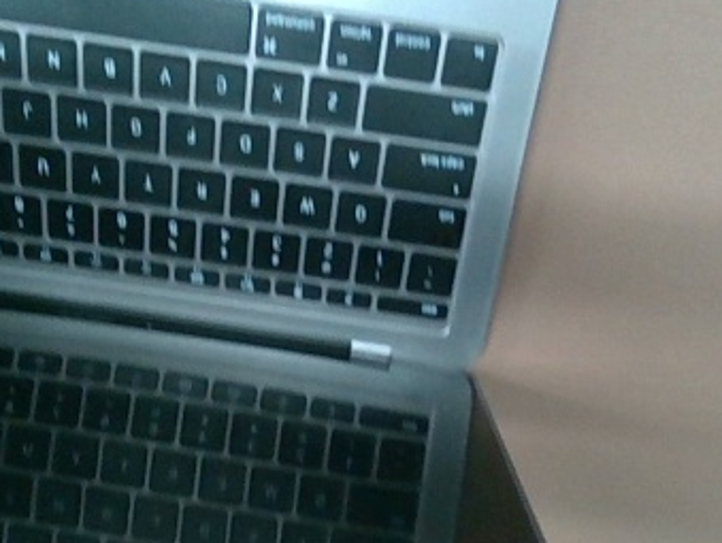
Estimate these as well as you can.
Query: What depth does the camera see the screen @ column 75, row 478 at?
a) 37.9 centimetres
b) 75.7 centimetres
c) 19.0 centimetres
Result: c) 19.0 centimetres
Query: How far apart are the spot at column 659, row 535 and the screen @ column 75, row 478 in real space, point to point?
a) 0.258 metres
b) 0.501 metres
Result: a) 0.258 metres
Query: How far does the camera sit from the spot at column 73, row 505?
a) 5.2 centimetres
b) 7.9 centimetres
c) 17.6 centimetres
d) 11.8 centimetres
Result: c) 17.6 centimetres
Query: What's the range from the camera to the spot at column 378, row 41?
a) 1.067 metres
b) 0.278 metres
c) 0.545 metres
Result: b) 0.278 metres
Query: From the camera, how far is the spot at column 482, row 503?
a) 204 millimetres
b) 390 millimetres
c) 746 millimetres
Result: a) 204 millimetres
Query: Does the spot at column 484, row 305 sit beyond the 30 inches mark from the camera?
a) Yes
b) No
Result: b) No
